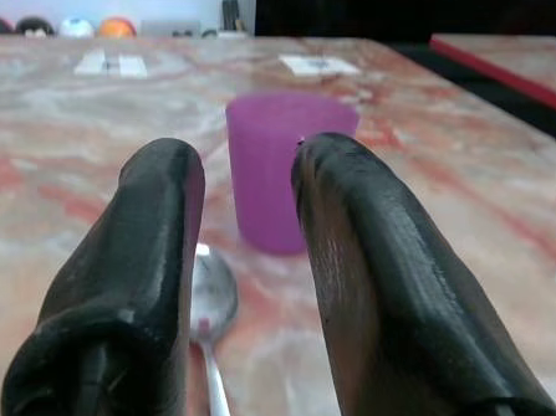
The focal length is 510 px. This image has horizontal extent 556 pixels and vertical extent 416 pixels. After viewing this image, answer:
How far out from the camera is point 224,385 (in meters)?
0.214

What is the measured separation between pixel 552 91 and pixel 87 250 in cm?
71.0

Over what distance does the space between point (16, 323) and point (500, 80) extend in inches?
28.77

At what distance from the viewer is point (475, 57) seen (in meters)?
0.816

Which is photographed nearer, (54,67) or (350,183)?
(350,183)

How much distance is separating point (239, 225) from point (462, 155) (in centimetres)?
25.9

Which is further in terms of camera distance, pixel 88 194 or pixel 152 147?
pixel 88 194

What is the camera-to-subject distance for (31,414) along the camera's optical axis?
64mm

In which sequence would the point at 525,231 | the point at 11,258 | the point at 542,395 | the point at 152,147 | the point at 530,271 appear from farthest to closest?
1. the point at 525,231
2. the point at 530,271
3. the point at 11,258
4. the point at 152,147
5. the point at 542,395

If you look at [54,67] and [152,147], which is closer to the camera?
[152,147]

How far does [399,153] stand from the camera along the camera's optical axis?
0.466 m

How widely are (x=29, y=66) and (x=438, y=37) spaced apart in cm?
70.2

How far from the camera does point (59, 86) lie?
0.579 m

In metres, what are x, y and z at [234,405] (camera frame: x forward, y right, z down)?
(0.206, -0.019, 0.082)

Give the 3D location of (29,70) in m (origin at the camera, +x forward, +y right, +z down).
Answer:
(0.630, -0.328, -0.182)

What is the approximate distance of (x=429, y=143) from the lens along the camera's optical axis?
494 mm

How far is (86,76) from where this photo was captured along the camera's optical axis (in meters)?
0.624

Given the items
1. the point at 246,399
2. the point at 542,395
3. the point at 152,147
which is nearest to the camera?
the point at 542,395

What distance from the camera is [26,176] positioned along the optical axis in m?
0.367

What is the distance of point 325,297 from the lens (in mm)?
93

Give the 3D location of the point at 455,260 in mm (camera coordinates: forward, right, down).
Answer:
(71, 24, 7)

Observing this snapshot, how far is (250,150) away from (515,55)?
0.740 meters

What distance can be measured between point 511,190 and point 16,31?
4.220ft
